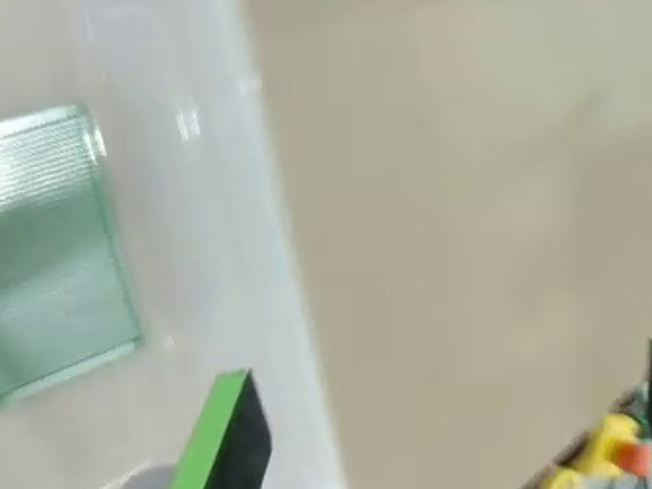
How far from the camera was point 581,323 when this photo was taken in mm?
553

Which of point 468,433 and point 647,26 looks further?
point 647,26

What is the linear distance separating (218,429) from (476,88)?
0.364 m

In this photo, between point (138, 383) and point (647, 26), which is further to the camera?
point (647, 26)

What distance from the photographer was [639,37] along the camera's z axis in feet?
1.788

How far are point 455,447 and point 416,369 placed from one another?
8.1cm

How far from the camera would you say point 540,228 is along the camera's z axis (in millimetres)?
503

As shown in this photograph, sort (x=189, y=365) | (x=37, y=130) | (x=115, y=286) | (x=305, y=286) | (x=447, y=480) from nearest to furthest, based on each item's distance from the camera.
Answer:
1. (x=37, y=130)
2. (x=115, y=286)
3. (x=189, y=365)
4. (x=305, y=286)
5. (x=447, y=480)

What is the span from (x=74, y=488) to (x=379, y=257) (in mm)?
217

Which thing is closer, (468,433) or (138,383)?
(138,383)

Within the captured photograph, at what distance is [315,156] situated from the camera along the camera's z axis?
15.03 inches

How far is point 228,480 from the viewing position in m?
0.120

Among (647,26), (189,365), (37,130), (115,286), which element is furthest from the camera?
(647,26)

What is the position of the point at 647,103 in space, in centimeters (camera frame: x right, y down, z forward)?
(28.1, -12.0, 56.4)

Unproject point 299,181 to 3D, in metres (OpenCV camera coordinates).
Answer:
(-0.014, -0.034, 0.379)

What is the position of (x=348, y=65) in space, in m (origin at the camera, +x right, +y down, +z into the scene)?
(0.012, -0.100, 0.384)

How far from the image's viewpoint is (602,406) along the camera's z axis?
1.962 ft

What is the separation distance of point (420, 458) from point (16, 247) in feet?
0.988

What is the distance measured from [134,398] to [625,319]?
1.462 ft

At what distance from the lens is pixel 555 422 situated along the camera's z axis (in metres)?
0.557

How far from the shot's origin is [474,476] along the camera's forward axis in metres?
0.505

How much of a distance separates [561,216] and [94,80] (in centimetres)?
35.9

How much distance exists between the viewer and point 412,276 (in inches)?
17.18
